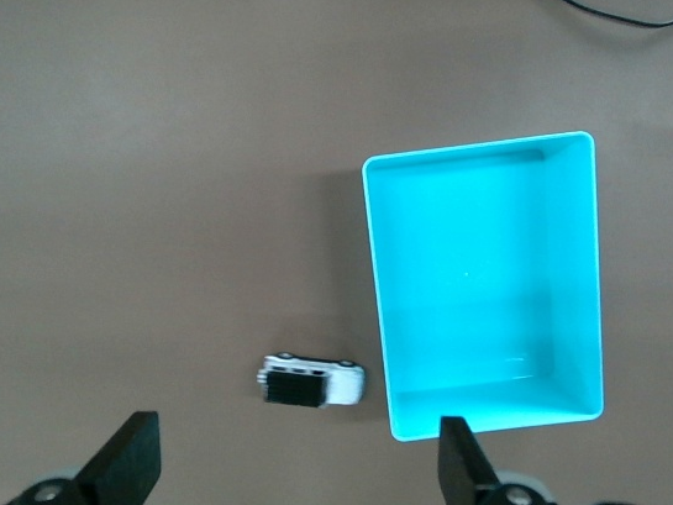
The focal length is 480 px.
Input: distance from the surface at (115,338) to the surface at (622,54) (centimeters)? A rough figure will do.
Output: Somewhere around 73 cm.
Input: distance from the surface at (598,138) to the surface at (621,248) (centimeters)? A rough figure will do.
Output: Somewhere around 14 cm.
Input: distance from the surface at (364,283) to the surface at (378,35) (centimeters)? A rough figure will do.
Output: Somewhere around 30 cm.
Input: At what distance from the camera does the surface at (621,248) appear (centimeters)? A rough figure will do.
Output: Roughly 61 cm.
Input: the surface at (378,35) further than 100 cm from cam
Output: No.
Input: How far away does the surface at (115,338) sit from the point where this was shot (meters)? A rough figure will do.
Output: The depth is 0.63 m.
